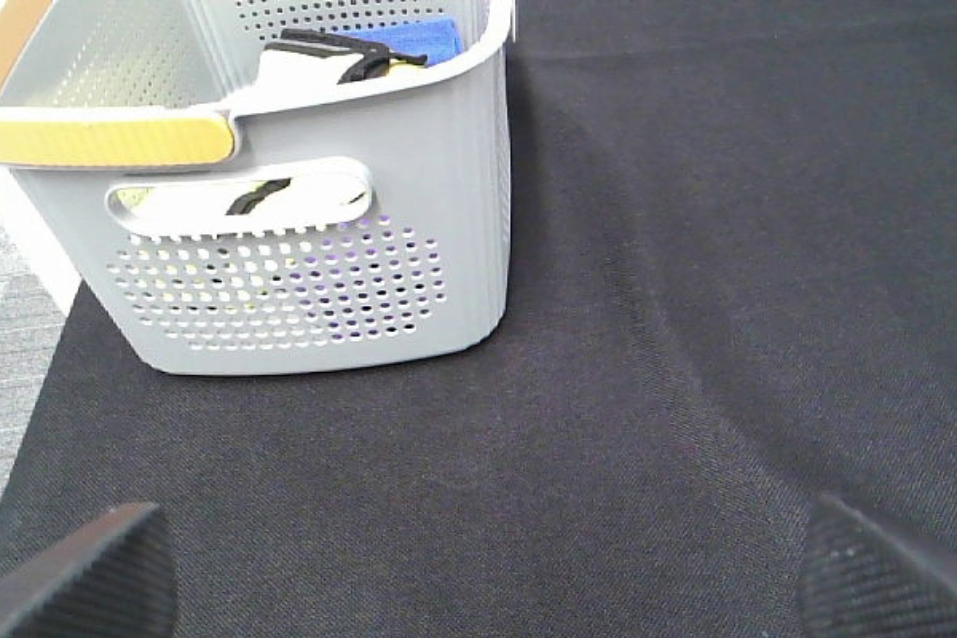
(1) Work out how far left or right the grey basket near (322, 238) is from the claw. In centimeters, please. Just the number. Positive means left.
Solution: 7.4
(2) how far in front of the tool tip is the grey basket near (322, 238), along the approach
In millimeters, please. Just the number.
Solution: 270
